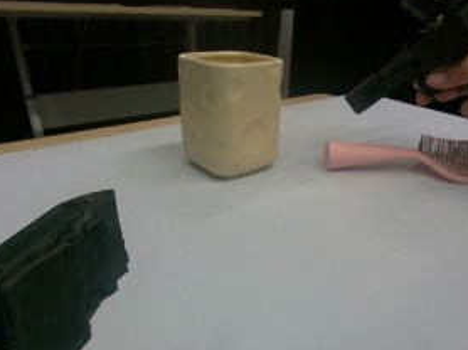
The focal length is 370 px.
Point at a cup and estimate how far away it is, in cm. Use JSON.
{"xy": [229, 79], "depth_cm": 31.4}
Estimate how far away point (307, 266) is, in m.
0.250
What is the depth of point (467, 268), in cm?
25.8
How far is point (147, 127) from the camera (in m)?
0.549
